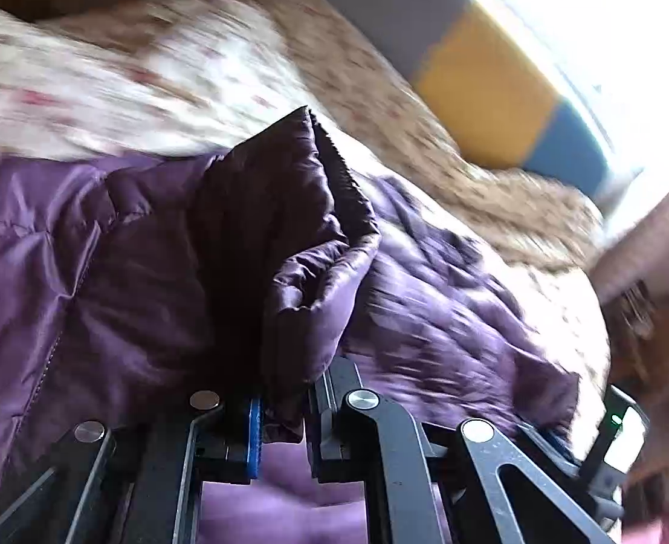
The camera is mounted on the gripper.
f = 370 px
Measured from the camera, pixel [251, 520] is 13 centimeters away.
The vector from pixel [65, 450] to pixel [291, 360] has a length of 5 centimeters.
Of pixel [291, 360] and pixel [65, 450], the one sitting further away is pixel [291, 360].
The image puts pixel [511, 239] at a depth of 98 centimeters.
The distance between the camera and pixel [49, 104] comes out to 20 centimeters.
